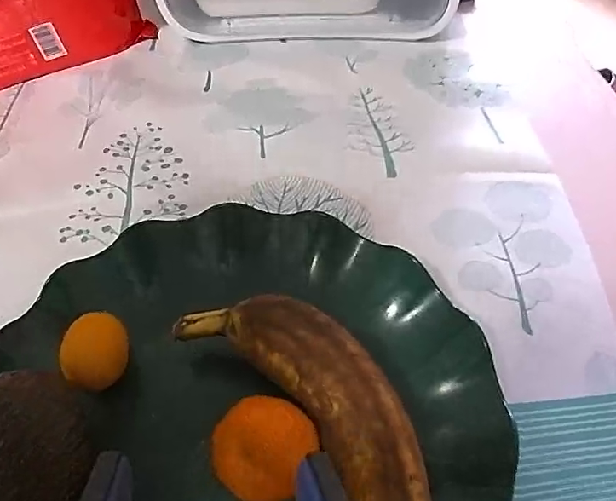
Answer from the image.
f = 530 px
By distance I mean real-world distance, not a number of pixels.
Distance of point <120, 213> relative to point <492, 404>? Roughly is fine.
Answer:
9 in
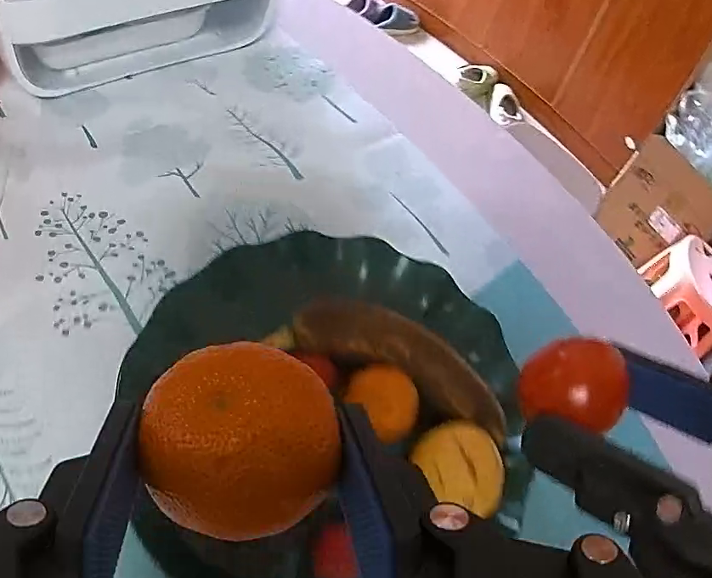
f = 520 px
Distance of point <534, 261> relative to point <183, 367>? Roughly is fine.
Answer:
14 in
